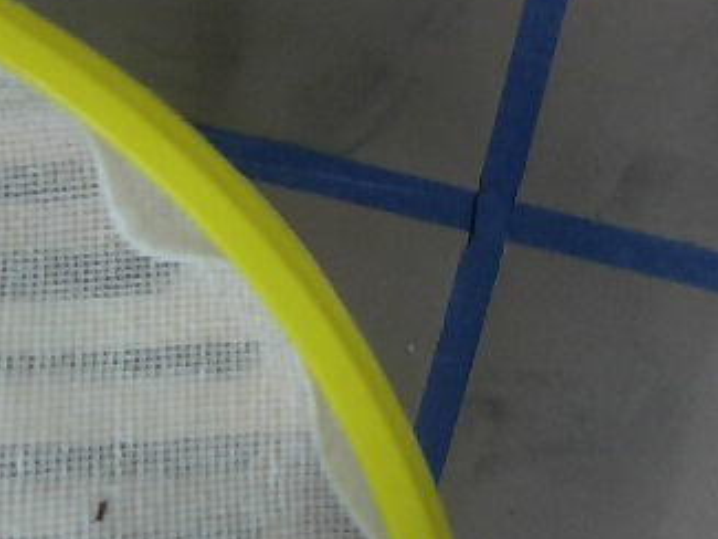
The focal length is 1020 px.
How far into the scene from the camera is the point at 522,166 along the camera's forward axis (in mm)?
248

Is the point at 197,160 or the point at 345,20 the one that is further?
the point at 345,20

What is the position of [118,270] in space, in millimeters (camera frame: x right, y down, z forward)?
(-35, 0, 150)

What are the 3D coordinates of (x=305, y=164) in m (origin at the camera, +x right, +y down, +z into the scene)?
(-0.013, -0.025, 0.243)

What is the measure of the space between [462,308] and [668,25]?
84mm

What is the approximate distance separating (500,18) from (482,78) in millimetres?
15

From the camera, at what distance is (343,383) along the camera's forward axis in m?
0.117

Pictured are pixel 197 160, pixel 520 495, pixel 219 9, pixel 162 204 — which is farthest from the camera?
pixel 520 495

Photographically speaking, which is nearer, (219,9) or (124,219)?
(124,219)

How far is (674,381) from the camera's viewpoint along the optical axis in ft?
0.853

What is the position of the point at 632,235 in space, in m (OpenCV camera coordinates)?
(0.068, -0.009, 0.253)

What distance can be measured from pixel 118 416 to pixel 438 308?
0.115 metres

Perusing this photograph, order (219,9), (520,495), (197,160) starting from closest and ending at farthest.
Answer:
(197,160) → (219,9) → (520,495)

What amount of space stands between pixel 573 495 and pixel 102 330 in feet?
0.502

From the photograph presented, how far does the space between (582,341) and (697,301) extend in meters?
0.031

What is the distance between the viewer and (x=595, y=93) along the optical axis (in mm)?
246

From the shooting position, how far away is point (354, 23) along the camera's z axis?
239 millimetres

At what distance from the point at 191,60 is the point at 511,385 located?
111 mm

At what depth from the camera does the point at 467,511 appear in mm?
260

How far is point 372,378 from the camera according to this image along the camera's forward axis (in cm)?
12.1

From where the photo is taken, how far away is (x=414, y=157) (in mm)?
245

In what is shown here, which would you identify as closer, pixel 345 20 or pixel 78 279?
pixel 78 279

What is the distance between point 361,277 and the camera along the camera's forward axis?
0.248m
